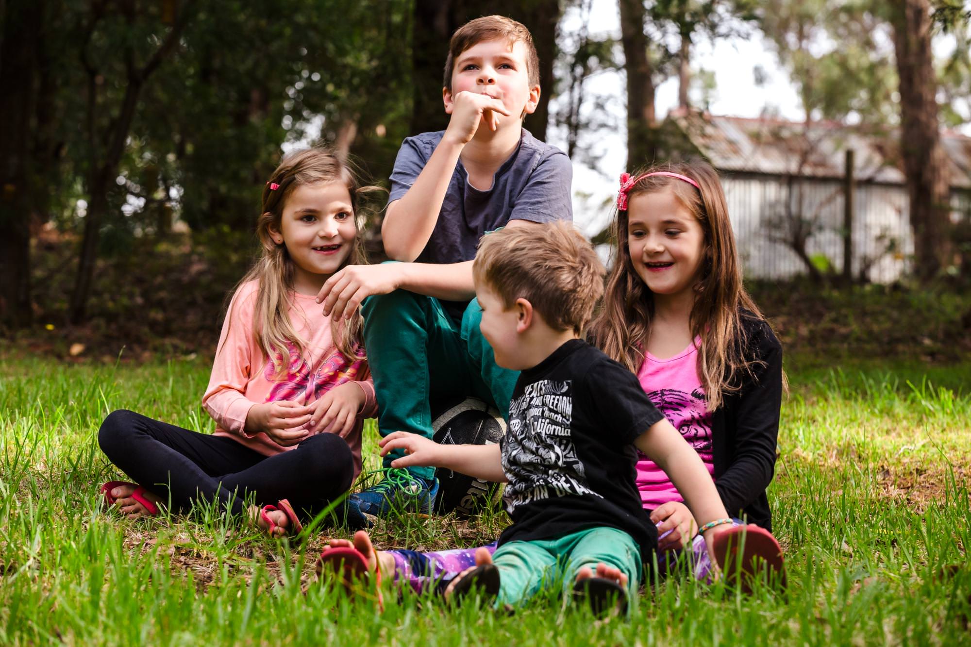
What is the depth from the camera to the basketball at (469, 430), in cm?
283.8
